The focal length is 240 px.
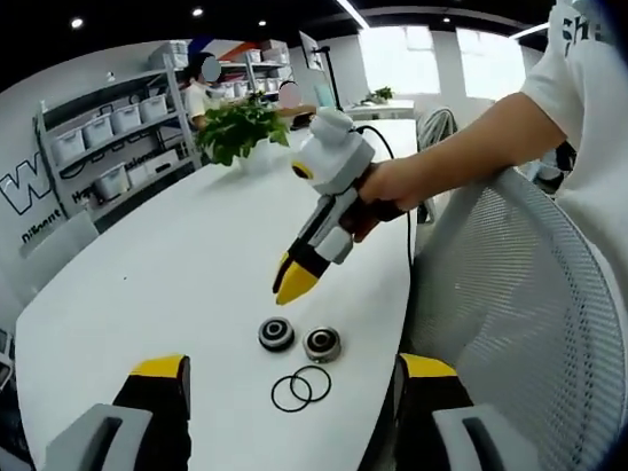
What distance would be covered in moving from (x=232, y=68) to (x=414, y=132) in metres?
2.956

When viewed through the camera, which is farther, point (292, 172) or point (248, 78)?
point (248, 78)

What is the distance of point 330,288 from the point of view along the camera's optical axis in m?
0.345

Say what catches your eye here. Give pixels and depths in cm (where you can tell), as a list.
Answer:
- mesh chair [515,312]
- wheels [275,334]: 26.7 cm

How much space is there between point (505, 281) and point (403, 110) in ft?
11.920

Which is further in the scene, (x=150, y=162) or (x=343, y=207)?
(x=150, y=162)

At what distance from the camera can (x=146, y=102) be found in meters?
1.626

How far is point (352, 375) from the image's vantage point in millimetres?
226

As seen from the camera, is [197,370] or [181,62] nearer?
[197,370]

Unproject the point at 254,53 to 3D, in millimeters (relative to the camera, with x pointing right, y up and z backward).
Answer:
(-891, 2929, -2980)

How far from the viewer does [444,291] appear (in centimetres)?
26.4

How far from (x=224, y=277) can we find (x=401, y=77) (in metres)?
5.562

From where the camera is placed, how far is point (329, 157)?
22.1 centimetres

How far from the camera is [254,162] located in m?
0.889

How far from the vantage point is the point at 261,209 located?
2.028 feet

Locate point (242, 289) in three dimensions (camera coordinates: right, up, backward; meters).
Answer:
(-0.115, -0.086, -0.371)

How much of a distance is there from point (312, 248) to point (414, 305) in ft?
0.603

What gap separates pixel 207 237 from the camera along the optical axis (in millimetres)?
542
